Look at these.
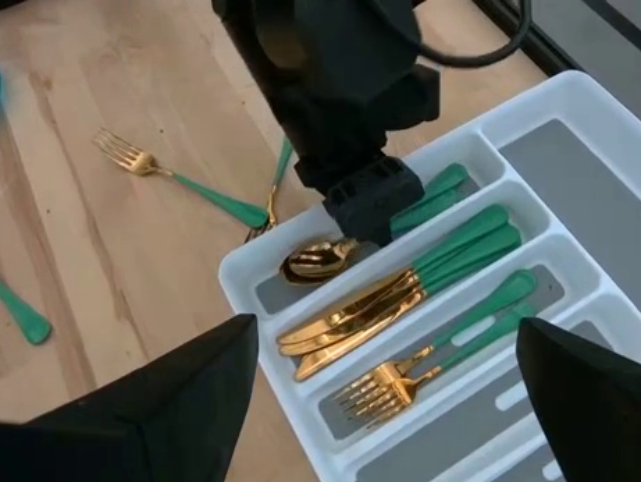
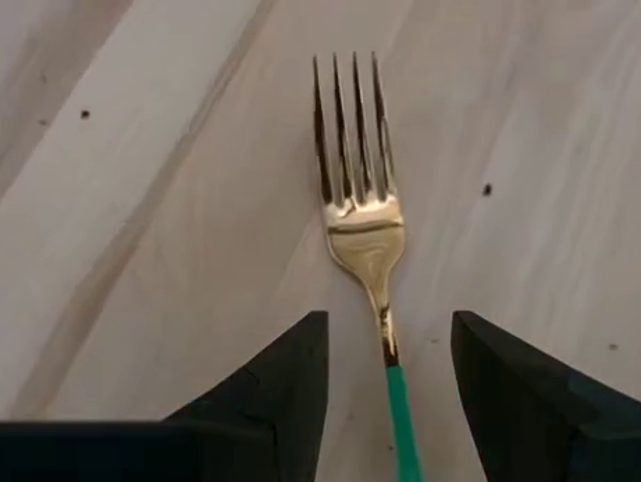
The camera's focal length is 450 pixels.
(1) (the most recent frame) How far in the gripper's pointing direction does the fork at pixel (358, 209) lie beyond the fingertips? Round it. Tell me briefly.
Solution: The approach-axis offset between the TCP and the fork at pixel (358, 209) is 4 cm.
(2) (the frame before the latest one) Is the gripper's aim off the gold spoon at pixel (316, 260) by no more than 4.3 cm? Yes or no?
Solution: no
